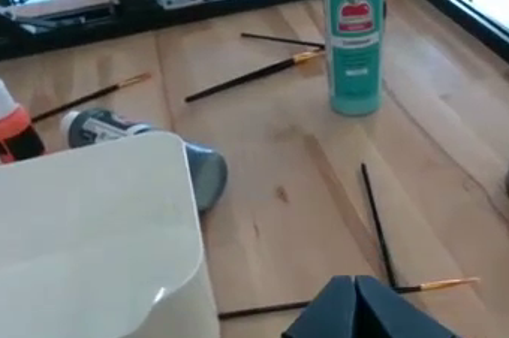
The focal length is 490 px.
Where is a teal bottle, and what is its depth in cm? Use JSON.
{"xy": [354, 20], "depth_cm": 39.2}
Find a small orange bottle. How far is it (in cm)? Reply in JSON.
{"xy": [5, 118], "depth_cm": 35.4}
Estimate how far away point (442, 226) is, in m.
0.353
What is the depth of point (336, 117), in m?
0.460
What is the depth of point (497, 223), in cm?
35.2
